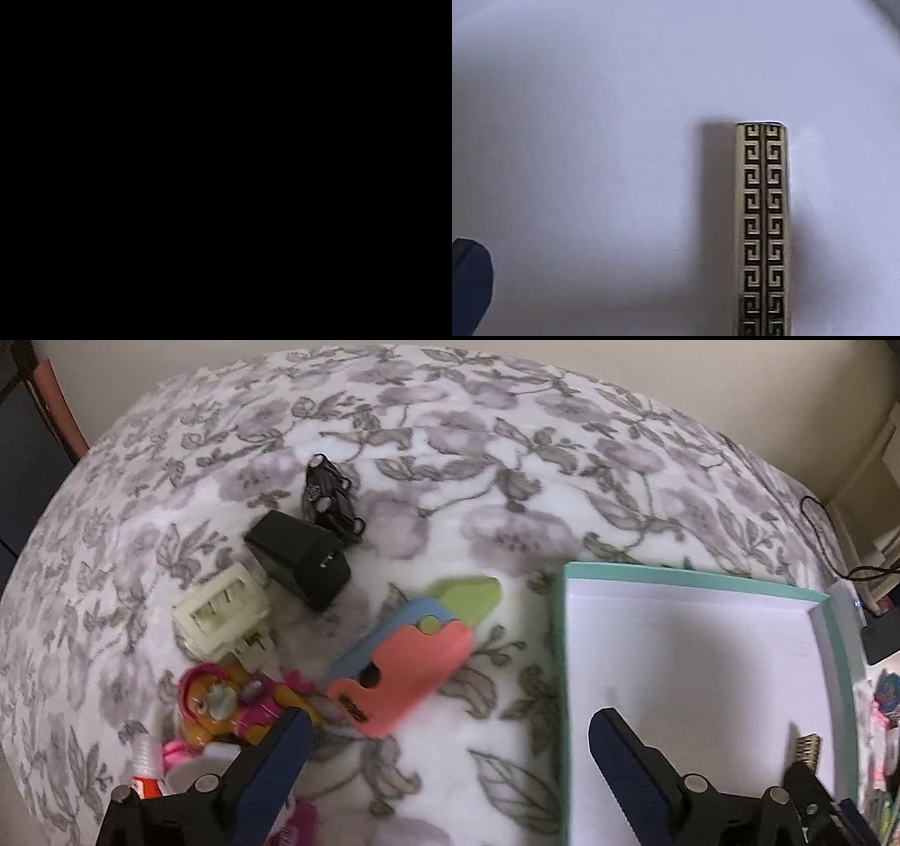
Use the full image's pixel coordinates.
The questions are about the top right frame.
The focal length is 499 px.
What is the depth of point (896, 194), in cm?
15.3
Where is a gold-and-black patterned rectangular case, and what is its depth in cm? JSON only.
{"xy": [760, 260], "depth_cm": 12.7}
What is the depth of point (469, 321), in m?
0.090
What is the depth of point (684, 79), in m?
0.178
